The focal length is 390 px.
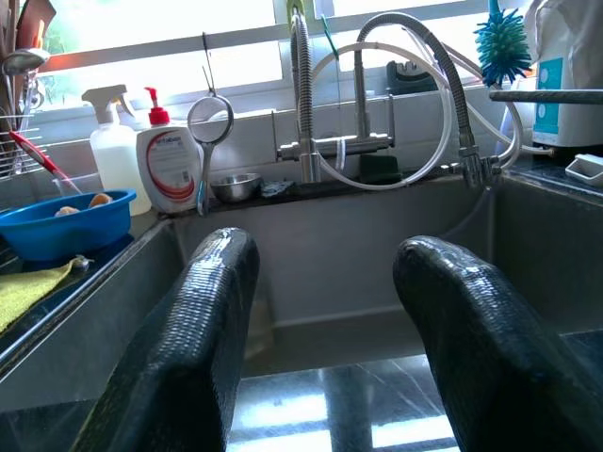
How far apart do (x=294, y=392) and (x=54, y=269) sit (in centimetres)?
35.1

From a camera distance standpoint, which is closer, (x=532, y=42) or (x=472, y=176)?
(x=472, y=176)

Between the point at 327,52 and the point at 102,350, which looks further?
the point at 327,52

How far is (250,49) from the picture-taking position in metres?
0.636

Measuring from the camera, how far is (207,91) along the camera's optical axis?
614 mm

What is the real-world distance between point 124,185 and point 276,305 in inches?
12.27

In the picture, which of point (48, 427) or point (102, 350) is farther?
point (102, 350)

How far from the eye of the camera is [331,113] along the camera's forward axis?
1.998ft

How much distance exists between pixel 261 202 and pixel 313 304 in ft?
0.637

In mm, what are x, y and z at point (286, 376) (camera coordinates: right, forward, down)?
(-9, 184, 73)

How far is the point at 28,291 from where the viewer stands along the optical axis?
0.360 m

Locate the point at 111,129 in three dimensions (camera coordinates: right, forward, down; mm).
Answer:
(-296, 583, -146)

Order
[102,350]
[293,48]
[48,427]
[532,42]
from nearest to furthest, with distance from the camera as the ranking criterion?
[48,427] → [102,350] → [293,48] → [532,42]

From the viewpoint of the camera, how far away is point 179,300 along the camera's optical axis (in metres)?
0.064

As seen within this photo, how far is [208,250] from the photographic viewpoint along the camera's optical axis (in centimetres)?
8.4

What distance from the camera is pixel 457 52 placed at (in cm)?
48.8

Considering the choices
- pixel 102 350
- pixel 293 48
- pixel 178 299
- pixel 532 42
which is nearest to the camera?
pixel 178 299

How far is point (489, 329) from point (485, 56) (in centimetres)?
51.4

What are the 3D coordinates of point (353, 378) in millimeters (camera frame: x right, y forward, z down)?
(23, 176, 71)

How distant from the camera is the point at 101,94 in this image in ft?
1.888

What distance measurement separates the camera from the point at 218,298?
0.216 ft

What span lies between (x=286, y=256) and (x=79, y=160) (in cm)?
36.5

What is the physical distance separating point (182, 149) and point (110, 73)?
0.188 metres
